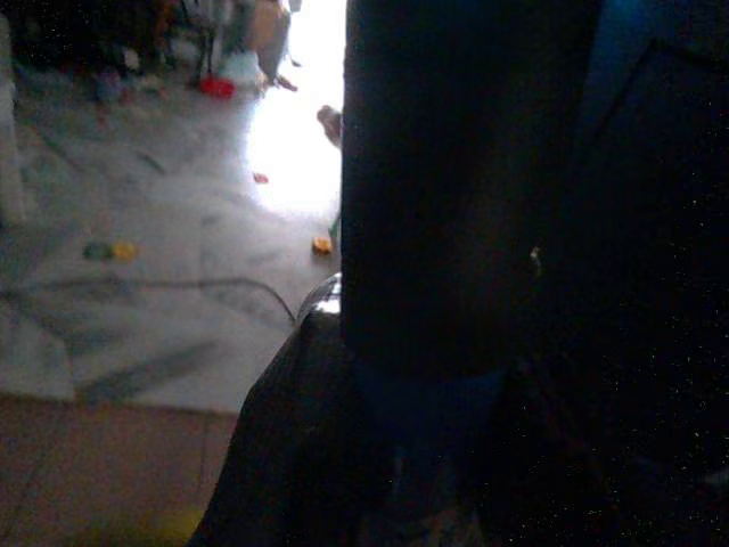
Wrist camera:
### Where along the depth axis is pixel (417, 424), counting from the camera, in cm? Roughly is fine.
It's 6 centimeters away.

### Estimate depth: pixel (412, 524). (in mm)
Roughly 72 millimeters.

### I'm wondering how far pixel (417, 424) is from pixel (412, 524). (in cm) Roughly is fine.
roughly 2 centimeters

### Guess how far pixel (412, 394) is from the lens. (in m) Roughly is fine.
0.06 meters.

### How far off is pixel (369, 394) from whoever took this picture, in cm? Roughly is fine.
I'd estimate 6 centimeters.

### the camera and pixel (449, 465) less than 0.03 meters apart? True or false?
False.

